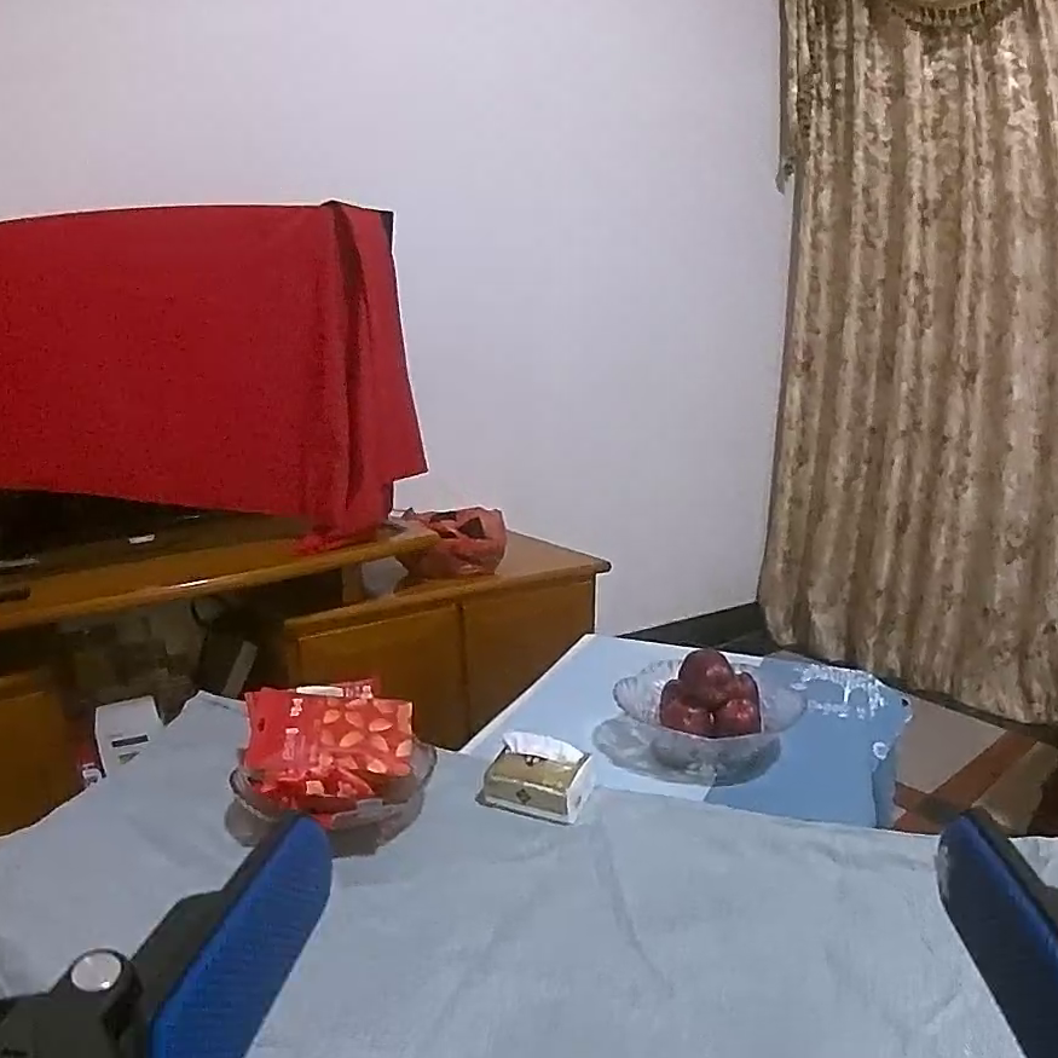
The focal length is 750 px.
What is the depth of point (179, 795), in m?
0.847
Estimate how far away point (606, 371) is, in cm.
226.9
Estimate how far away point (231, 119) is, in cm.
126.4
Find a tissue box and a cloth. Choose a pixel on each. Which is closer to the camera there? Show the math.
Tissue box: pixel (541, 778), depth ≈ 87.8 cm
Cloth: pixel (631, 1032), depth ≈ 56.3 cm
Compare the depths: 56.3 < 87.8
Answer: cloth
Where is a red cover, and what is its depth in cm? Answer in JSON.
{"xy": [136, 388], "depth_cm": 111.6}
